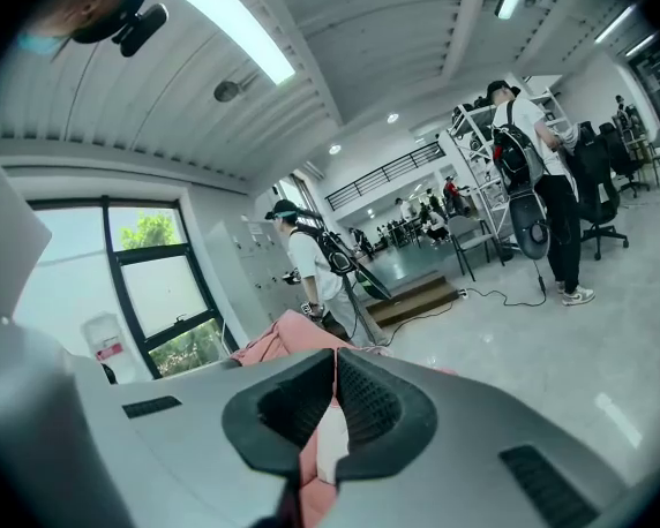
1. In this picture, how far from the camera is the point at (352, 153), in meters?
3.846 m
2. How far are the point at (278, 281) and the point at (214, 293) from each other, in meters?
0.785 m
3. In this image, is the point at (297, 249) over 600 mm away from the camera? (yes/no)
yes
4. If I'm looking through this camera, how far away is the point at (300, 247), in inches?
50.9 in
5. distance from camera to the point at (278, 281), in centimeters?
202.3 cm
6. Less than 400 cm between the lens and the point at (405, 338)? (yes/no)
yes
